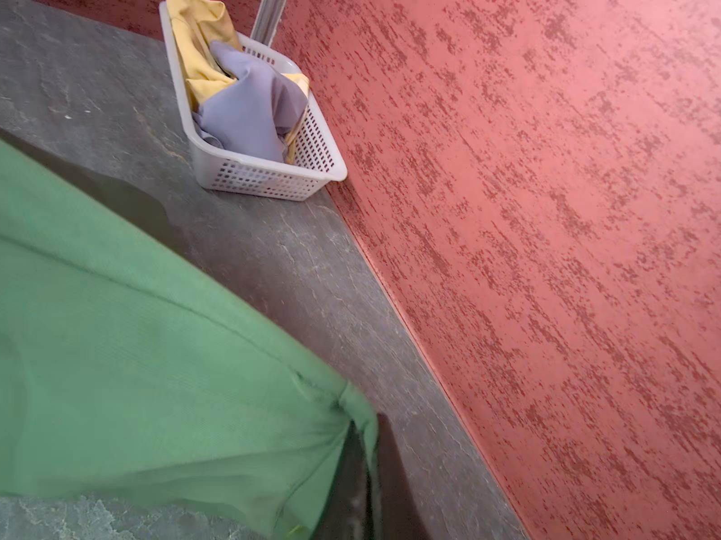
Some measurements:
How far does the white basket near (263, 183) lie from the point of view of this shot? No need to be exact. 50 cm.
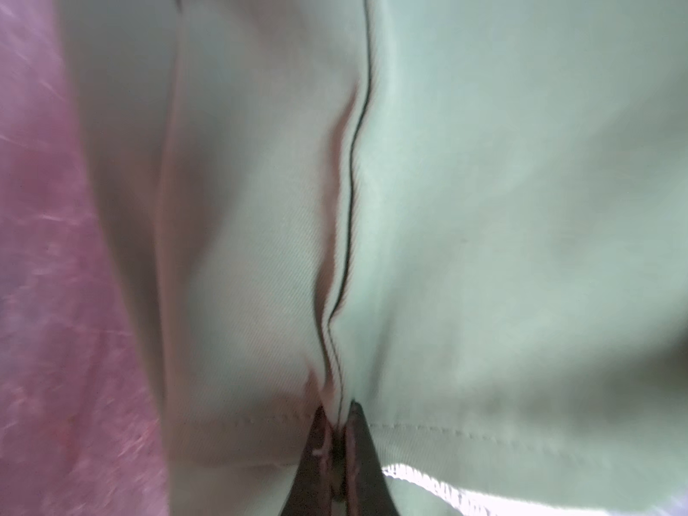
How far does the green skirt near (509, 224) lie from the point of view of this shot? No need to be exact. 8 cm.
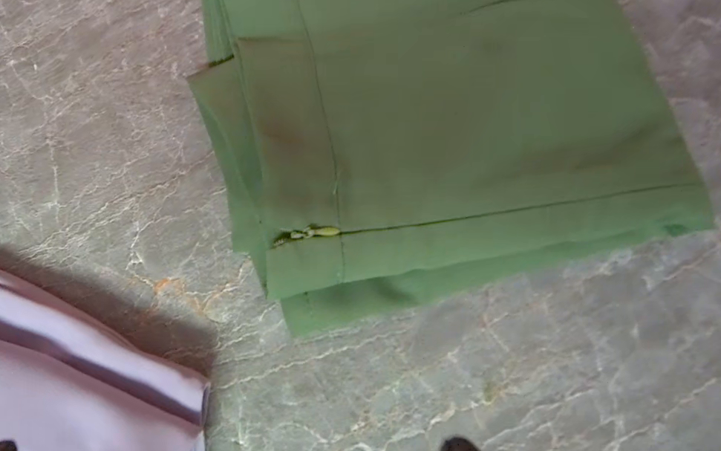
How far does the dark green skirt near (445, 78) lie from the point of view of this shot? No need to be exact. 25 cm.
